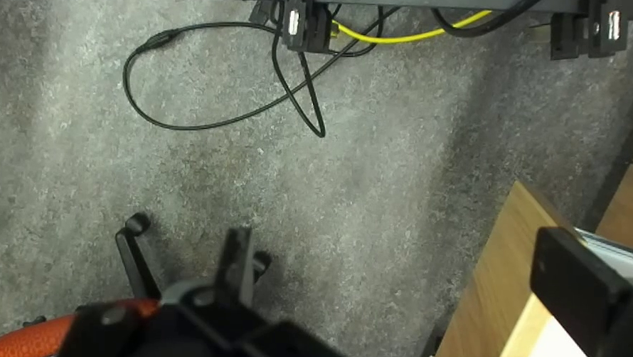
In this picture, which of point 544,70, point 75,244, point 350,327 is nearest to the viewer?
point 544,70

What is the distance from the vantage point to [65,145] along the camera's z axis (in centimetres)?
140.9

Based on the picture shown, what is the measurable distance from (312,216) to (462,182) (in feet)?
1.206

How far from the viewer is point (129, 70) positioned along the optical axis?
1.318 meters

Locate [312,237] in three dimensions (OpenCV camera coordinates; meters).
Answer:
(-0.011, 0.150, 1.322)

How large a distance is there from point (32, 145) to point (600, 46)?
1.448 m

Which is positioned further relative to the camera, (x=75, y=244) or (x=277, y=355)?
(x=75, y=244)

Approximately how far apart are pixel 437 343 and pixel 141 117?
94.3 cm

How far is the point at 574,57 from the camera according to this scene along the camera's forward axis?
45.7cm

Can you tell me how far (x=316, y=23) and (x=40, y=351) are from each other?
773 millimetres

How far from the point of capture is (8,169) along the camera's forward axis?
4.812 feet

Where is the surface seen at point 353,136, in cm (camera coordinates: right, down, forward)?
(8.6, -10.0, 124.4)

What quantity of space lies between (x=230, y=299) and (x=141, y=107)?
1.317 m

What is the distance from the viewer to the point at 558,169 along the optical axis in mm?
1171

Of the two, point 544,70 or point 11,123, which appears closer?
point 544,70

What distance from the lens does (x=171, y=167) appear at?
4.459ft

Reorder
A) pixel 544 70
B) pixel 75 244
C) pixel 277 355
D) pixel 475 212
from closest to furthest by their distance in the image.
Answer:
pixel 277 355 < pixel 544 70 < pixel 475 212 < pixel 75 244

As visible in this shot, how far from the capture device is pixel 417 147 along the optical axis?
122.0cm

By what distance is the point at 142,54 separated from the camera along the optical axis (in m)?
1.305

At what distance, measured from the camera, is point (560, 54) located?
47.7 centimetres

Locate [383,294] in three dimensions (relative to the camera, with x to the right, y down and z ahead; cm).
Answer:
(16.7, 29.0, 131.6)

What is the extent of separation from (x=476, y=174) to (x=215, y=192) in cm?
64.3
